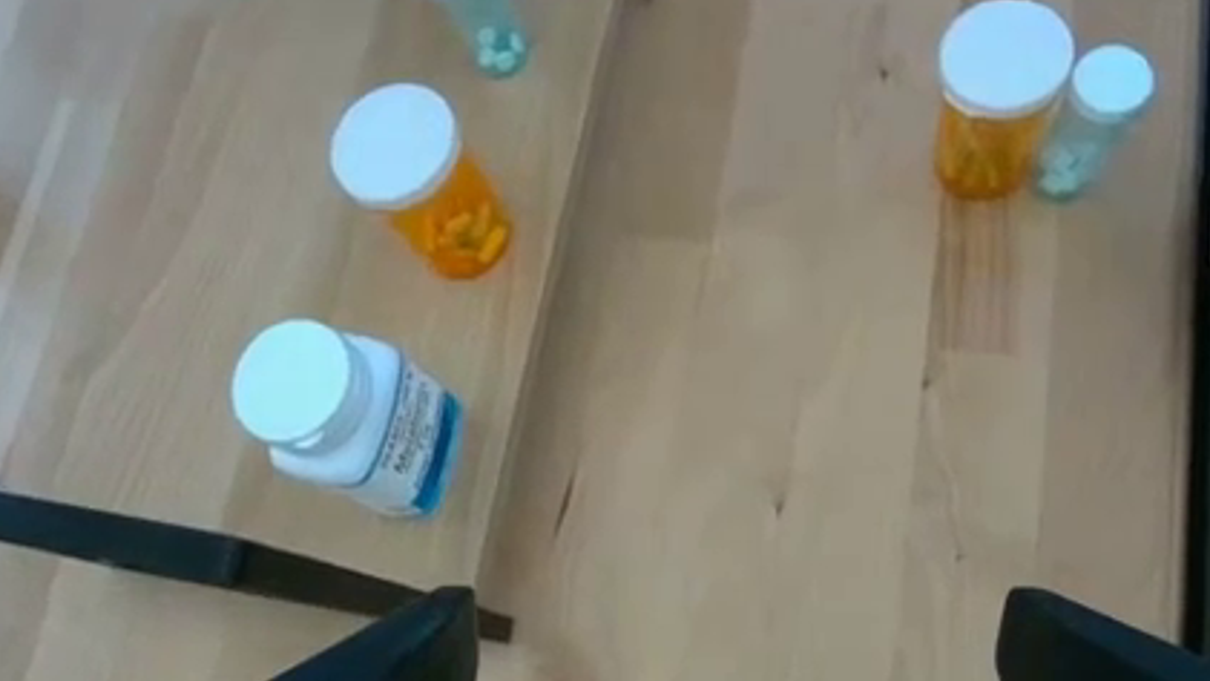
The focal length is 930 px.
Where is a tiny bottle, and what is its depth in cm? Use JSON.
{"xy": [357, 418], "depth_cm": 28.7}
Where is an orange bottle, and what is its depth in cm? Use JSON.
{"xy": [400, 162], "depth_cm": 31.1}
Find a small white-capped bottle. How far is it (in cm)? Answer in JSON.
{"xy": [490, 30], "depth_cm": 37.3}
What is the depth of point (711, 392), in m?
0.387
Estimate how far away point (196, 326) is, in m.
0.393
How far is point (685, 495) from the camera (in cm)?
37.9
